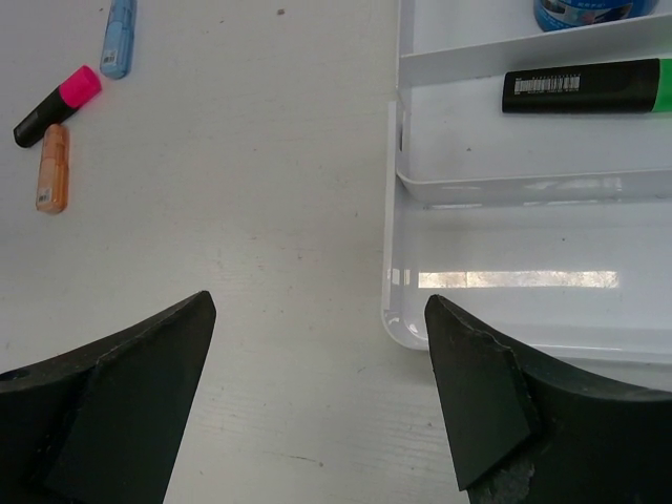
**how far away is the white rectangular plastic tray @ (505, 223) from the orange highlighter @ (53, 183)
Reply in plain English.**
A straight line from the orange highlighter @ (53, 183) to the white rectangular plastic tray @ (505, 223) would be 377 mm long.

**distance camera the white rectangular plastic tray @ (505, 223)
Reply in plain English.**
The range from the camera to the white rectangular plastic tray @ (505, 223) is 236 mm.

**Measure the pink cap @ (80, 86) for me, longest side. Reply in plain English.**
In the real world, the longest dimension of the pink cap @ (80, 86) is about 36 mm.

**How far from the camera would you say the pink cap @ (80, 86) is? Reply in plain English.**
Measured from the camera, the pink cap @ (80, 86) is 369 mm away.

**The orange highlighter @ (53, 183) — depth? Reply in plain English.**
The z-distance from the camera to the orange highlighter @ (53, 183) is 364 mm.

